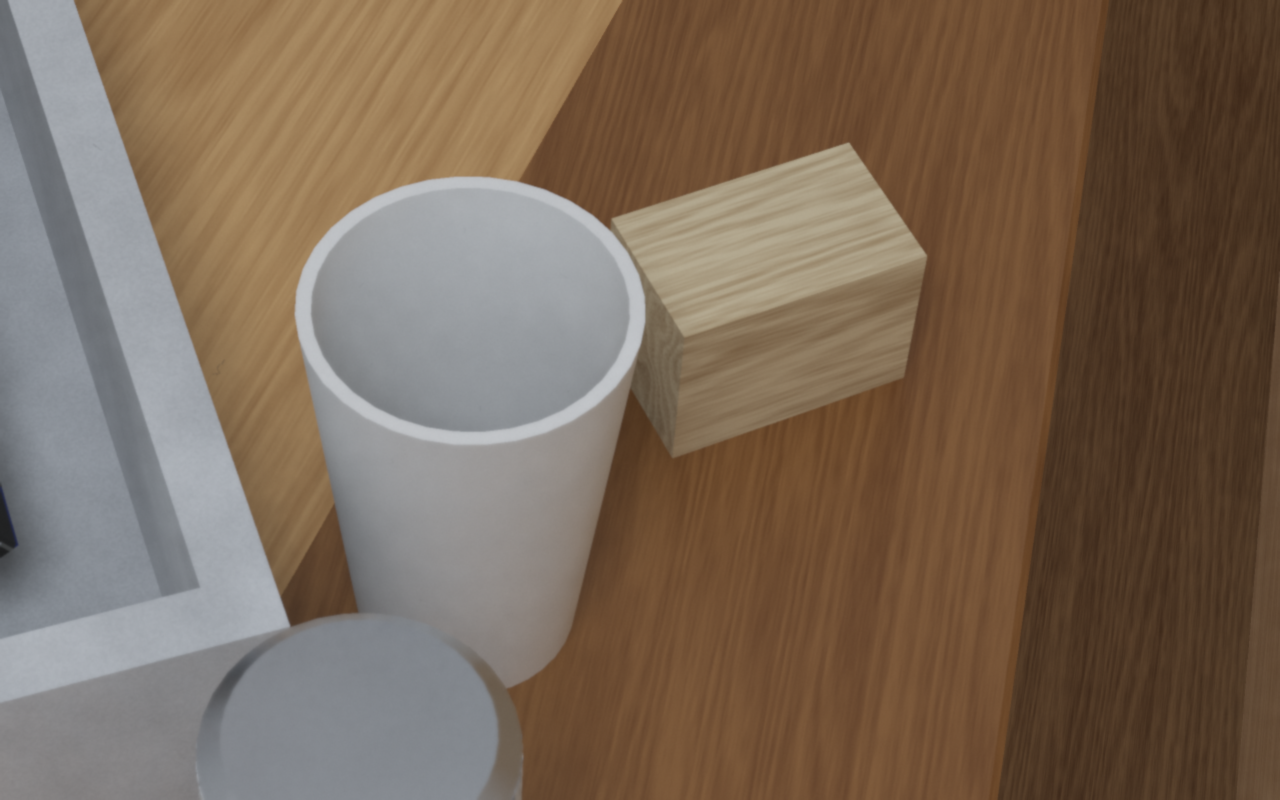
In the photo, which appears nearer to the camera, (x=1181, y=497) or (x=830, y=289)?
(x=830, y=289)

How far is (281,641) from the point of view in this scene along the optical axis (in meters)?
0.502

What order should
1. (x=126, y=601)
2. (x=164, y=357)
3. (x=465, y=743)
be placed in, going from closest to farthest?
(x=465, y=743) < (x=164, y=357) < (x=126, y=601)

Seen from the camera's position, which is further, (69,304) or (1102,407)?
(1102,407)

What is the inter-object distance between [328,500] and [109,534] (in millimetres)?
49

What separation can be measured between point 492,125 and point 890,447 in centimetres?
13.6

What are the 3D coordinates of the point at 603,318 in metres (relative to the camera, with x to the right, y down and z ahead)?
(-0.007, -0.016, 0.613)

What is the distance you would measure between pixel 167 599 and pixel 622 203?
0.685 feet

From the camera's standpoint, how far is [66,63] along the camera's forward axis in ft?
2.174

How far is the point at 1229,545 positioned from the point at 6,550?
4.218 feet

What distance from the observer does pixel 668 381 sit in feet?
2.244

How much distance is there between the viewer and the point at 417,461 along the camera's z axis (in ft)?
1.894

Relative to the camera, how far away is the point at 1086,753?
171.8 centimetres

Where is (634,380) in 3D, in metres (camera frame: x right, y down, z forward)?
(-0.001, -0.005, 0.707)

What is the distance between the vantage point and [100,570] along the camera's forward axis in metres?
0.667

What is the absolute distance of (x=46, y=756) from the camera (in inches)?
22.83

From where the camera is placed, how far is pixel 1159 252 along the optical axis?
6.417 ft
